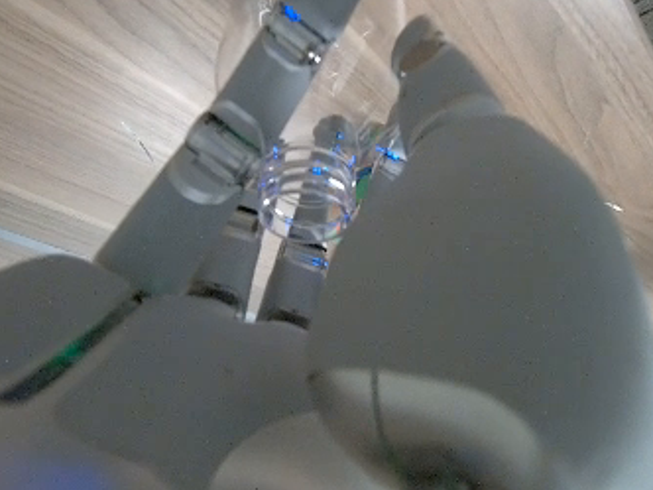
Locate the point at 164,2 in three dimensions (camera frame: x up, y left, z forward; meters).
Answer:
(0.112, 0.079, 0.219)

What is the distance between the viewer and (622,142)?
0.265m

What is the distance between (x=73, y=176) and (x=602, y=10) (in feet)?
1.190

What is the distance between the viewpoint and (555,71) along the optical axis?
0.746ft

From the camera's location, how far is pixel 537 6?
0.651ft

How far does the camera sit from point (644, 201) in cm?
31.4

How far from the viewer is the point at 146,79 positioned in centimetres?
26.2

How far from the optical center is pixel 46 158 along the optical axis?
332 mm

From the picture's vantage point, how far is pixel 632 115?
0.247m

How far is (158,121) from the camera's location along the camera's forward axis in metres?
0.290

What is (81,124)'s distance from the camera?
30.0 centimetres

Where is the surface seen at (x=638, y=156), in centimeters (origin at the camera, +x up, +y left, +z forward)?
(5.6, -21.3, 27.4)

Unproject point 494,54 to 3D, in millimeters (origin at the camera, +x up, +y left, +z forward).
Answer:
(95, -91, 221)
